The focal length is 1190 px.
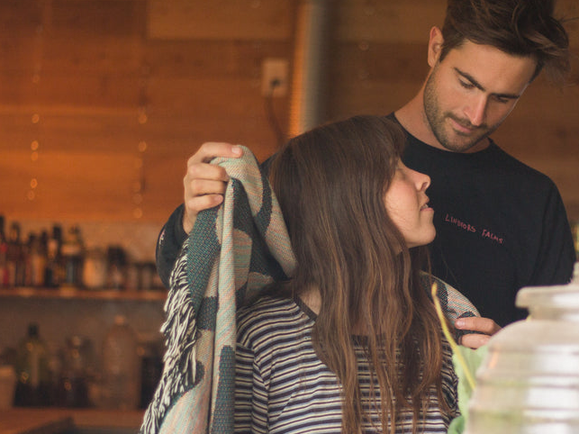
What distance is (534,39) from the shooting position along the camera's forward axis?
244 cm

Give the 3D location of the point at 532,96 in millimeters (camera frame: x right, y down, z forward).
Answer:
(1017, -504, 4953)

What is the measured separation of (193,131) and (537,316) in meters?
4.17

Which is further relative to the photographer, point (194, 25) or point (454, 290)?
point (194, 25)

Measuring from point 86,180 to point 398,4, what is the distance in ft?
5.08

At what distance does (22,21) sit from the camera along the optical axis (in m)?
5.34

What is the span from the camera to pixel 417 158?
267 centimetres

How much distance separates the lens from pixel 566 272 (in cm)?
264

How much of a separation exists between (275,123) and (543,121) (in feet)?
3.74

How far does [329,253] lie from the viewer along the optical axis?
193cm

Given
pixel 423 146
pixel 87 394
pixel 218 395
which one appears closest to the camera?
pixel 218 395

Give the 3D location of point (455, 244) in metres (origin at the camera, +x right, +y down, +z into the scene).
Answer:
(0.36, 0.06, 2.56)

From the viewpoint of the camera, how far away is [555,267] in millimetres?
2639

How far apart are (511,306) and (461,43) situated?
580 mm

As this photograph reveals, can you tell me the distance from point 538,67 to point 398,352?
883 mm

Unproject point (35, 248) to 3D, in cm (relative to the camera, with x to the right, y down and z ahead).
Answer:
(-109, 14, 524)

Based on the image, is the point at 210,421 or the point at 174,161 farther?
the point at 174,161

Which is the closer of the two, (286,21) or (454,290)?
(454,290)

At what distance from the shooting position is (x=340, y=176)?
6.37 feet

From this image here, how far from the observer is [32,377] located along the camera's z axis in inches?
201

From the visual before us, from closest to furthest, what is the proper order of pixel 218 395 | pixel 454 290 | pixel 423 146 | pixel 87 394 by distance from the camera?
1. pixel 218 395
2. pixel 454 290
3. pixel 423 146
4. pixel 87 394

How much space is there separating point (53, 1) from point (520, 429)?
462cm

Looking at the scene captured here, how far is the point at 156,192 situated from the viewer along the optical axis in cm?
521
